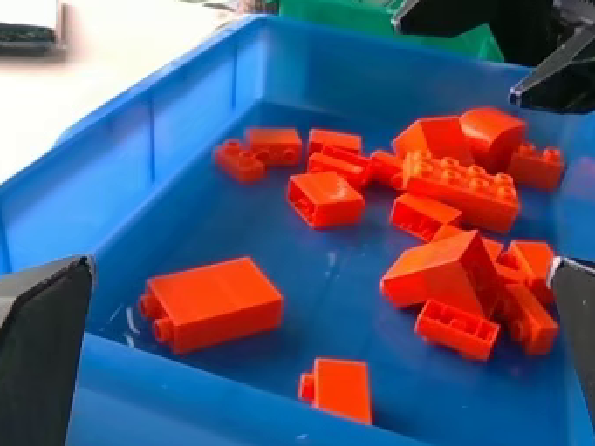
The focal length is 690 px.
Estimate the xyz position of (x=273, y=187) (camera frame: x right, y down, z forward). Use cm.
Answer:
(-1.3, -1.8, 35.9)

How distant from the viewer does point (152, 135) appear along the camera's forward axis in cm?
32.2

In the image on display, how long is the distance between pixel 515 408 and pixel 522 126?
210 millimetres

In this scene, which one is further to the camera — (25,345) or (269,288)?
(269,288)

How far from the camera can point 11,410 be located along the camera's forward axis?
69 millimetres

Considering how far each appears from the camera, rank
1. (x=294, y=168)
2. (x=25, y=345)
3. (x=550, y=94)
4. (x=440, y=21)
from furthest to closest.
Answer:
(x=294, y=168) > (x=440, y=21) > (x=550, y=94) > (x=25, y=345)

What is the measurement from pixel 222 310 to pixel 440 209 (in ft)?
0.46

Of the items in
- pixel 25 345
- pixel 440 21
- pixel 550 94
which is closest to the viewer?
pixel 25 345

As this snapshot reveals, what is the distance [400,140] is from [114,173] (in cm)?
17.0

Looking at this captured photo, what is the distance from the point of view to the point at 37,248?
23.8cm

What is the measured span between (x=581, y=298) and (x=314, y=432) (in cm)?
7.4

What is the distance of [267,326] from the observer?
25.4 cm

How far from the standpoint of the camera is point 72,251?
0.26 m

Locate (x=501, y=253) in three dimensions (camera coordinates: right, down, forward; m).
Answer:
(0.091, 0.014, 0.314)

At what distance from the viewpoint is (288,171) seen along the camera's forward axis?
14.76 inches

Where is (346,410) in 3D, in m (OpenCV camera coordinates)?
(0.015, 0.058, 0.210)

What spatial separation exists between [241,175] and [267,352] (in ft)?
0.44

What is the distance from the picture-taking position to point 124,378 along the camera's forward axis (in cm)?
15.7

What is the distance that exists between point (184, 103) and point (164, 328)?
0.15 m

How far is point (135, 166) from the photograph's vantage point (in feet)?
1.01

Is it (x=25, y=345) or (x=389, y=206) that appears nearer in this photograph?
(x=25, y=345)

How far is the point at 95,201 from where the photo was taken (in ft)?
0.90

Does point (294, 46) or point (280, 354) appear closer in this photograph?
point (280, 354)
